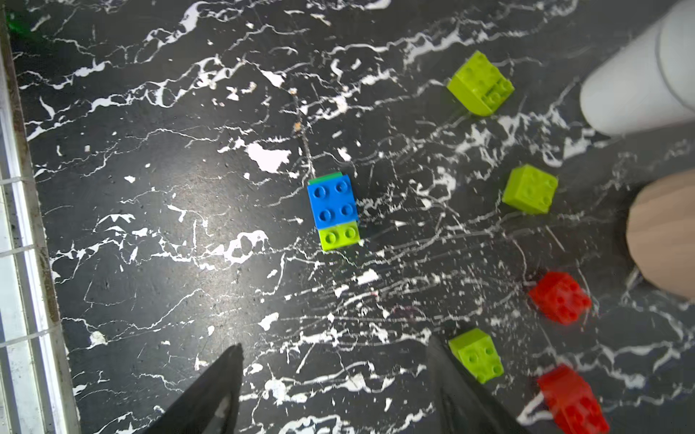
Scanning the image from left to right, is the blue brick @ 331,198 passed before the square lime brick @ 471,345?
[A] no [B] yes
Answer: B
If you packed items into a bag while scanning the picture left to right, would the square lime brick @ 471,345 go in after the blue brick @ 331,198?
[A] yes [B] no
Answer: A
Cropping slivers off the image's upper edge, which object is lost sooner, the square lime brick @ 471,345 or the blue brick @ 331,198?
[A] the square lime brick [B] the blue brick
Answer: B
